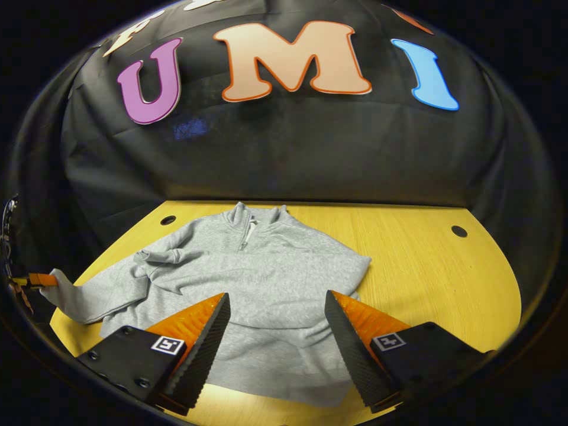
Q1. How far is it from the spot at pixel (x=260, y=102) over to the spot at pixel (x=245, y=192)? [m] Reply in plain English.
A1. The straight-line distance between the spot at pixel (x=260, y=102) and the spot at pixel (x=245, y=192) is 0.296 m.

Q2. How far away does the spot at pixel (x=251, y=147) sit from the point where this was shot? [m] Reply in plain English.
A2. Measured from the camera, the spot at pixel (x=251, y=147) is 0.472 m away.

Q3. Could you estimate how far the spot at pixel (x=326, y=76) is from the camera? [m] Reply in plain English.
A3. The spot at pixel (x=326, y=76) appears at a camera distance of 0.338 m.

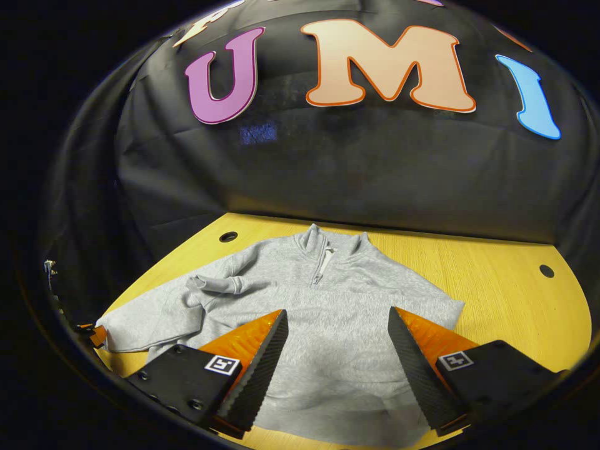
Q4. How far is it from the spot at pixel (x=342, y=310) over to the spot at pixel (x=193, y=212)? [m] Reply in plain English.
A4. The straight-line distance between the spot at pixel (x=342, y=310) and the spot at pixel (x=193, y=212) is 0.637 m.

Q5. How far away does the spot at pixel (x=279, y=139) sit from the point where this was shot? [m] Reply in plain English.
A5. Measured from the camera, the spot at pixel (x=279, y=139) is 0.446 m away.

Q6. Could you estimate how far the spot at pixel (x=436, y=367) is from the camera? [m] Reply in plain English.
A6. The spot at pixel (x=436, y=367) appears at a camera distance of 0.051 m.

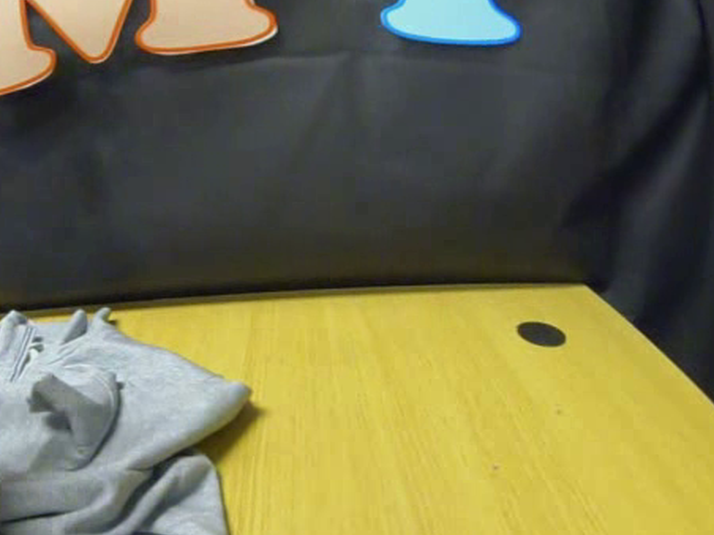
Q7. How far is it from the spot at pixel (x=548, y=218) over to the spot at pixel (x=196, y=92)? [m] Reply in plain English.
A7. The straight-line distance between the spot at pixel (x=548, y=218) and the spot at pixel (x=196, y=92) is 0.460 m.

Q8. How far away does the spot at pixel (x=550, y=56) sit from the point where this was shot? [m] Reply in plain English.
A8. Measured from the camera, the spot at pixel (x=550, y=56) is 0.573 m away.

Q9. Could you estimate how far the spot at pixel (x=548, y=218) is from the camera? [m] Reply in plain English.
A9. The spot at pixel (x=548, y=218) appears at a camera distance of 0.640 m.

